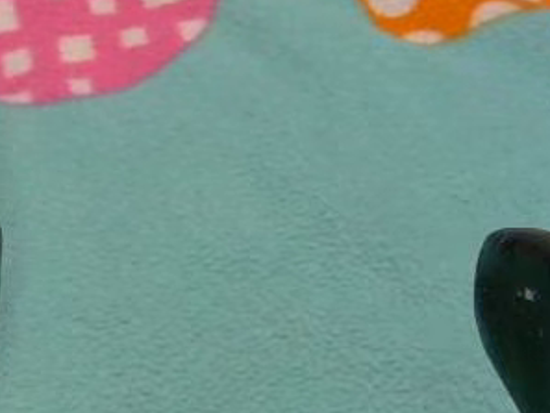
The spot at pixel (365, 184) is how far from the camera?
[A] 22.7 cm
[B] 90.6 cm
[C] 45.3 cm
[A]
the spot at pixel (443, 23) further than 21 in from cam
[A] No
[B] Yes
[A]
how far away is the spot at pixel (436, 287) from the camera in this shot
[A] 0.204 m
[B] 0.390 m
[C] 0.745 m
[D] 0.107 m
[A]
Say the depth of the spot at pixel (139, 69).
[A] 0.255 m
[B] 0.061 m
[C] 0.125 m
[A]
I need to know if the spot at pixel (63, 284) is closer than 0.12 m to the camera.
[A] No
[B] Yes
[A]
